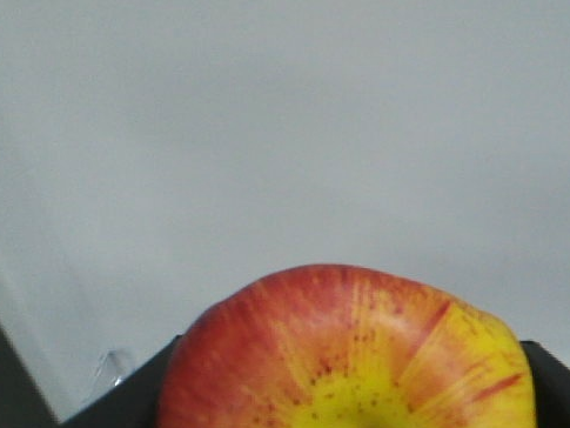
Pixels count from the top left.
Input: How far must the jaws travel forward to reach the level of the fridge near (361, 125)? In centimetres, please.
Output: 11.2 cm.
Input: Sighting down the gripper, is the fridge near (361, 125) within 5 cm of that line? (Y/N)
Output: Y.
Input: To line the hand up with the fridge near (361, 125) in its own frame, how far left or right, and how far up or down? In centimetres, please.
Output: Right: 0.3 cm; up: 3.2 cm.
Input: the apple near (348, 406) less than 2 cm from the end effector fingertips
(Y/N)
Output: N.
